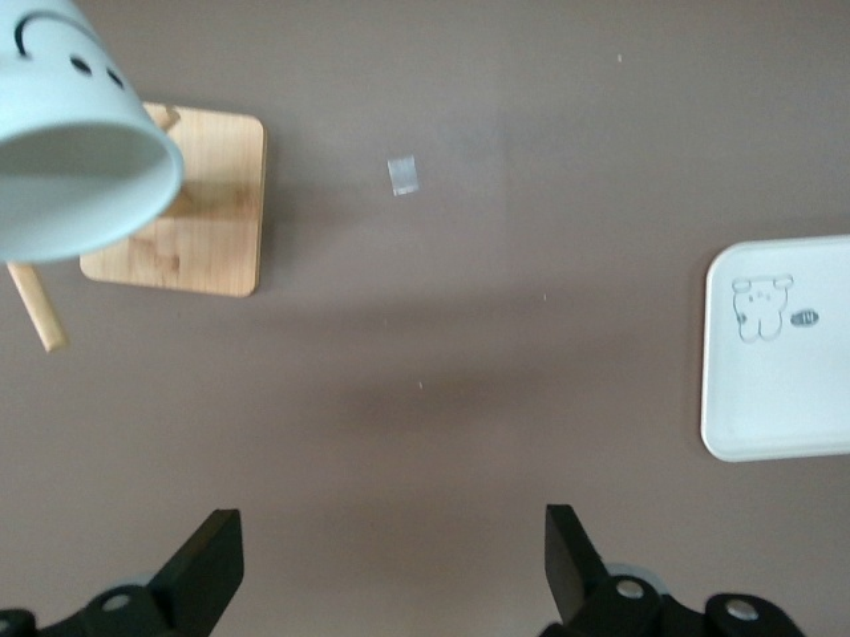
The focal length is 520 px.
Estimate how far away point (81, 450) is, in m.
0.517
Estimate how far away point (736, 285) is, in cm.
49.4
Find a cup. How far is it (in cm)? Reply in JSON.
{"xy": [73, 159], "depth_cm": 24.6}
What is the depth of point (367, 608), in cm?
55.5
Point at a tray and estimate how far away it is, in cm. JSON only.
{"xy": [784, 372], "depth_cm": 51.1}
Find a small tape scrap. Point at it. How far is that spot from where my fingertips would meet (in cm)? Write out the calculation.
Where the fingertips would meet: at (396, 518), depth: about 16.4 cm
Small tape scrap: at (403, 175), depth: about 47.2 cm
Ahead = object depth - fingertip depth = 47.2 - 16.4 = 30.8 cm
Right of the fingertips: about -1.4 cm
Down from the fingertips: about -19.8 cm
Distance = sqrt(ahead^2 + right^2 + down^2) = sqrt(30.8^2 + (-1.4)^2 + (-19.8)^2) = 36.6 cm
